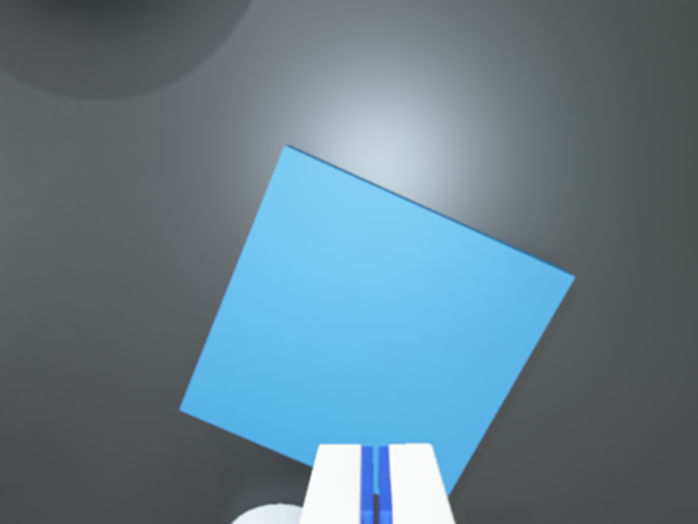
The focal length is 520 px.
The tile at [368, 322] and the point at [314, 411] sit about 0.037 meters from each other.
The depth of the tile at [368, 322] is 0.170 meters.
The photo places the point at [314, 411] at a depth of 0.179 meters.
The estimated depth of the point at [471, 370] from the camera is 0.172 meters.
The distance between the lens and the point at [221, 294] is 0.180 meters.
